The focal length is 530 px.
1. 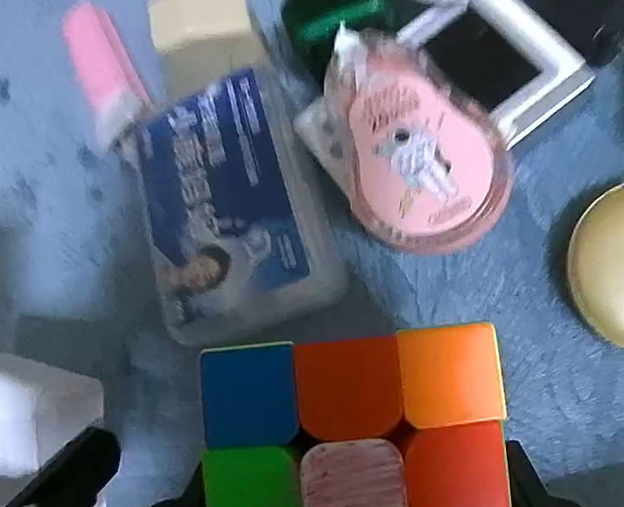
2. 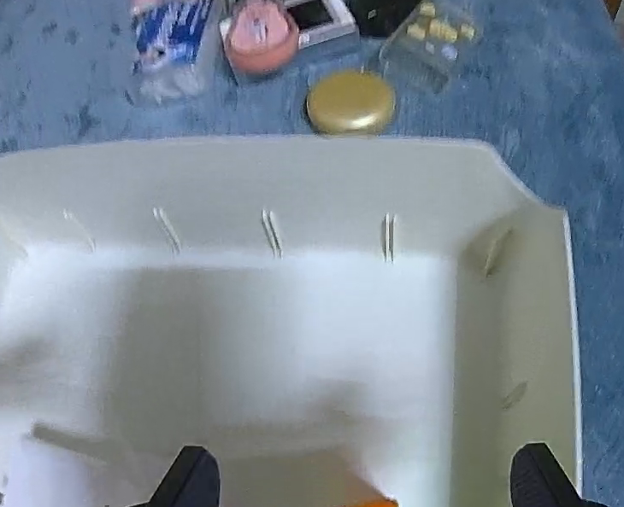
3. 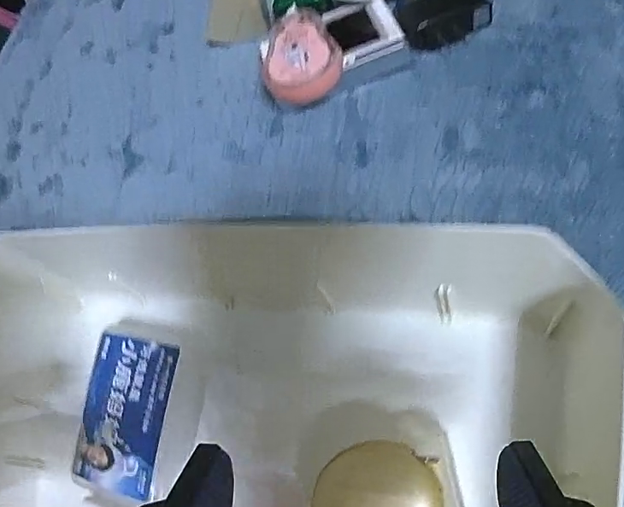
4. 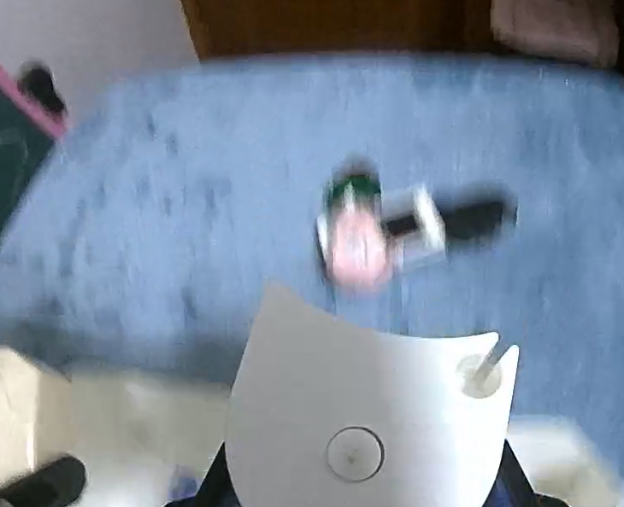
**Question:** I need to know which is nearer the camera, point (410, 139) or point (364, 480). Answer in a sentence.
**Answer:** The nearer one is point (364, 480).

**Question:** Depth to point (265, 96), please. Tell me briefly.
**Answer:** Somewhere near 547 mm.

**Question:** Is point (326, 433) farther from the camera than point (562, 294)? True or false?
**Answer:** false

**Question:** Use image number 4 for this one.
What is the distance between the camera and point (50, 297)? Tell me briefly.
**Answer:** About 432 mm.

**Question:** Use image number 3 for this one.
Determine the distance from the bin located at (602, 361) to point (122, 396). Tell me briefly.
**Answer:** Estimated: 211 mm.

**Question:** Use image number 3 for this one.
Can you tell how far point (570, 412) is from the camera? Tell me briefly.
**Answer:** Roughly 195 mm from the viewpoint.

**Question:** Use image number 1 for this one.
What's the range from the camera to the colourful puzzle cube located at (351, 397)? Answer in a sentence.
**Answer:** It's about 89 mm away.

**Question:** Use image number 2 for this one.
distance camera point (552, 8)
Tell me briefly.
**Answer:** Estimated at 349 mm.

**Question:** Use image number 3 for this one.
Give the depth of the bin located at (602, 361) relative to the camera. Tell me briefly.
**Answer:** Maybe 159 mm.

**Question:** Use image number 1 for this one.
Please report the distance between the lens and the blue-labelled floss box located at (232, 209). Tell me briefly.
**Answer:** About 170 mm from the camera.

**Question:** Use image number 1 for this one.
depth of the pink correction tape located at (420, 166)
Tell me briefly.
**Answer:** About 145 mm from the camera.

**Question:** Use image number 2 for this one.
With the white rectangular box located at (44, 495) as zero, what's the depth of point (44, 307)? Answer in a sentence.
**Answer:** It's 81 mm deeper.

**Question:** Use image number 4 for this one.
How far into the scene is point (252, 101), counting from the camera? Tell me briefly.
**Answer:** Looks like 545 mm.

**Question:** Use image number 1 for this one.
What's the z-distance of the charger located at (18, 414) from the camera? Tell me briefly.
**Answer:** About 154 mm.

